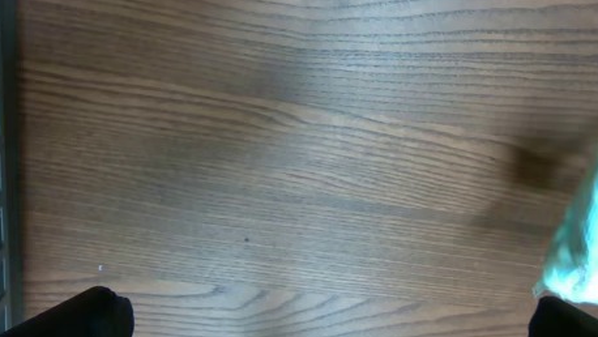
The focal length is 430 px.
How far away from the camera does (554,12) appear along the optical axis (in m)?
0.310

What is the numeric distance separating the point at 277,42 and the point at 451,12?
0.131 m

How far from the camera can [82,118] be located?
1.033ft

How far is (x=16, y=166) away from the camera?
12.49 inches

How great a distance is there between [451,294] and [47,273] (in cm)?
34.3

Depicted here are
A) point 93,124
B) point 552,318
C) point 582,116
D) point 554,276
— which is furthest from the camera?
point 582,116

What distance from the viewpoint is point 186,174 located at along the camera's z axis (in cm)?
33.2

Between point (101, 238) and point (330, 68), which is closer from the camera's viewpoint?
point (330, 68)

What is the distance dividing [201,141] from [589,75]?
315 mm

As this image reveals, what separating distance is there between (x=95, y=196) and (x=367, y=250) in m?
0.221

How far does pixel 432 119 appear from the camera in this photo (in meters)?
0.331

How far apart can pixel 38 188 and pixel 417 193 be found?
11.56 inches

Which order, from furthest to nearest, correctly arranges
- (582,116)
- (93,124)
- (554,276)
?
(582,116) > (93,124) > (554,276)

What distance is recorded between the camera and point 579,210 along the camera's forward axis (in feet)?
0.880

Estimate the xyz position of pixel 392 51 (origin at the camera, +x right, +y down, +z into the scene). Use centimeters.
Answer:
(7.0, -8.8, 31.3)

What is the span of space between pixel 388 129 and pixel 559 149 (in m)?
0.153

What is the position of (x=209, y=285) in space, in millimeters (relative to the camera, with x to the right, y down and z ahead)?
(-74, 98, 363)

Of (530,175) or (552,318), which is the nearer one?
(552,318)

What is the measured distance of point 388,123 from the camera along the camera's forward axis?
0.329 meters

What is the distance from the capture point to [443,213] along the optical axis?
35.7cm

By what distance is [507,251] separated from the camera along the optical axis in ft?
1.222

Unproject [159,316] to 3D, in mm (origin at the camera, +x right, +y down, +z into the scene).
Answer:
(-117, 126, 369)

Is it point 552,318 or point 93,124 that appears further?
point 93,124
